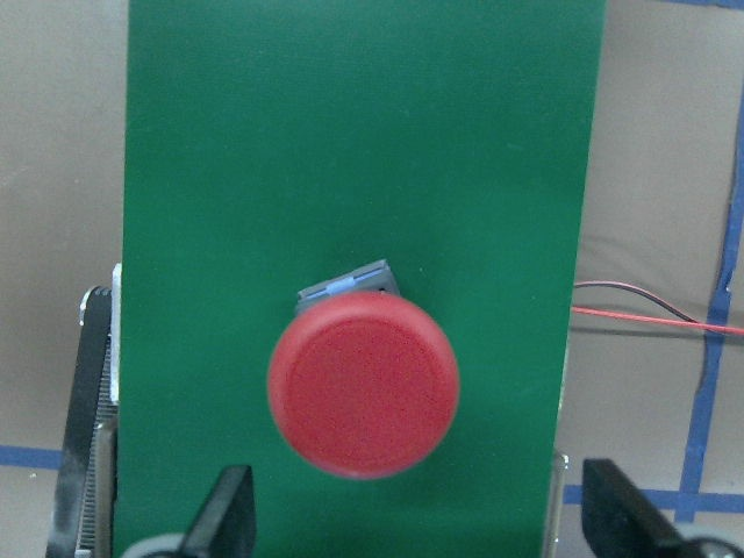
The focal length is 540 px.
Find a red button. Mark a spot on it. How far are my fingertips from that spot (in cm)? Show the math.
Where the fingertips would meet: pixel (414, 473), depth ~ 16.0 cm
Red button: pixel (365, 378), depth ~ 13.3 cm
Ahead = object depth - fingertip depth = 13.3 - 16.0 = -2.7 cm
Right of the fingertips ~ -1.4 cm
Down from the fingertips ~ -3.3 cm
Straight-line distance = sqrt(ahead**2 + right**2 + down**2) = sqrt((-2.7)**2 + (-1.4)**2 + (-3.3)**2) = 4.5 cm
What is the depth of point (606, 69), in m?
0.241
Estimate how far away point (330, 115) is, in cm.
17.1
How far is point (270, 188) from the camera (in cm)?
17.3
